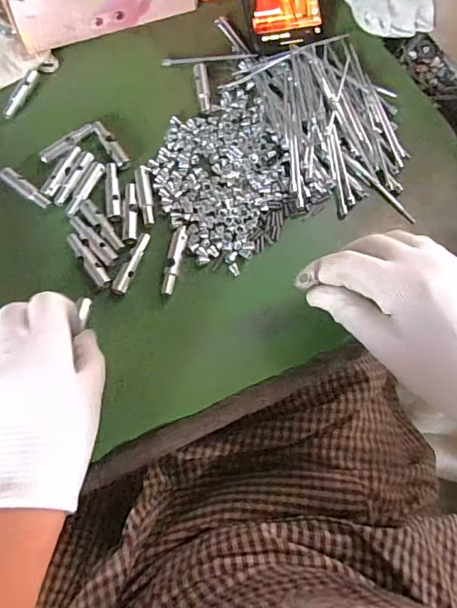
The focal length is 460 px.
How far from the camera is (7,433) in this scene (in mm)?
248

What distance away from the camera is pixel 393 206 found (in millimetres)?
379

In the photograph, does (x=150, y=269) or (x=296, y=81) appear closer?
(x=150, y=269)

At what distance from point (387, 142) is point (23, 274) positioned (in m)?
0.321

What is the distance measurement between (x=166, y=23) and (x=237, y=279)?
0.279 metres

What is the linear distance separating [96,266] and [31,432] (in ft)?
0.431

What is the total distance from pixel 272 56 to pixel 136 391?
324 mm

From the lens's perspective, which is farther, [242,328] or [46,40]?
[46,40]

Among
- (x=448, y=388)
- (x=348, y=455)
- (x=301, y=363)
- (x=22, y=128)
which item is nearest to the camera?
(x=448, y=388)

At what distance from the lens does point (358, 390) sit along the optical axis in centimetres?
45.9

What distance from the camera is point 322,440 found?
446 millimetres

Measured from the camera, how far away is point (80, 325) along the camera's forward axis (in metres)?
0.316

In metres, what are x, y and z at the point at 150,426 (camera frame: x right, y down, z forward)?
(-0.052, 0.081, 0.318)

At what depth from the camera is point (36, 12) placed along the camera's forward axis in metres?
0.363

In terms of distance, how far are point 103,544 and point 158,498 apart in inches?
2.91

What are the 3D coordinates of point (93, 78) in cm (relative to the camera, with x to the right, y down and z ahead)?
(-12.8, -21.4, 41.0)

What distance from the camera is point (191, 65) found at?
1.323ft

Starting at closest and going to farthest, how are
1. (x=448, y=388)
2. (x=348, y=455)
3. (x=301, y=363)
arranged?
(x=448, y=388) < (x=301, y=363) < (x=348, y=455)

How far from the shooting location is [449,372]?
25.9 centimetres

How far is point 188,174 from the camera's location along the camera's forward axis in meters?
0.375

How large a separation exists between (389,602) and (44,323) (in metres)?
0.249

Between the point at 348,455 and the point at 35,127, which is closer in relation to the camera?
the point at 35,127

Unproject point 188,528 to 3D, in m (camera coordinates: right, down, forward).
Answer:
(-0.036, 0.196, 0.431)
